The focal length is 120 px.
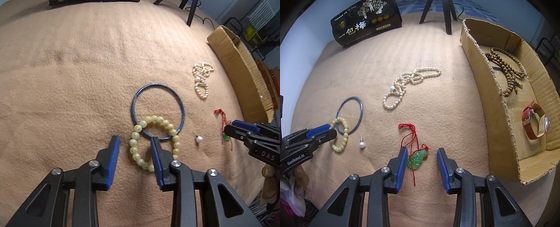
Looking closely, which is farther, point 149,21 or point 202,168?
point 149,21

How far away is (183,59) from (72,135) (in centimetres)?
20.2

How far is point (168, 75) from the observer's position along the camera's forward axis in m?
0.17

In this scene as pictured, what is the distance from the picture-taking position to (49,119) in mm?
104

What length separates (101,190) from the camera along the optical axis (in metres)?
0.06

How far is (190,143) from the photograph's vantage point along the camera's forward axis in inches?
5.87

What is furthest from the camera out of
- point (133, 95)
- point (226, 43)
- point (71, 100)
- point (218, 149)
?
point (226, 43)

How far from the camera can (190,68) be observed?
0.19 metres

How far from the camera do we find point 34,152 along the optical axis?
0.292ft

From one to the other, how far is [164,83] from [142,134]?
3.01 inches

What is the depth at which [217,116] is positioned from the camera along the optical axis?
7.11 inches

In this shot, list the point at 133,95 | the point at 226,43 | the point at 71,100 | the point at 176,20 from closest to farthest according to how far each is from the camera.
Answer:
the point at 71,100, the point at 133,95, the point at 226,43, the point at 176,20

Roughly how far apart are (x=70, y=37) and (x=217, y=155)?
28.7cm

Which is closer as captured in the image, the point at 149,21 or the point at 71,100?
the point at 71,100

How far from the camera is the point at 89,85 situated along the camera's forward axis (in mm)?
130

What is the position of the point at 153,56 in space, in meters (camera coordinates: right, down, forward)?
(0.020, -0.084, 0.172)

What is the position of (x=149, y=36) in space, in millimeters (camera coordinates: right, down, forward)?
(18, -132, 187)

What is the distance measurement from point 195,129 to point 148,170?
84mm

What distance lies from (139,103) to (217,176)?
0.11 meters

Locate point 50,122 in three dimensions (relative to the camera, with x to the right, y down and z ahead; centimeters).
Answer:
(-9.1, 1.0, 10.4)

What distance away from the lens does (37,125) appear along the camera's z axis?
0.10 m

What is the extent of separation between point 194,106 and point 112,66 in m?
0.12

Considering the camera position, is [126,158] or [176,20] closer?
[126,158]
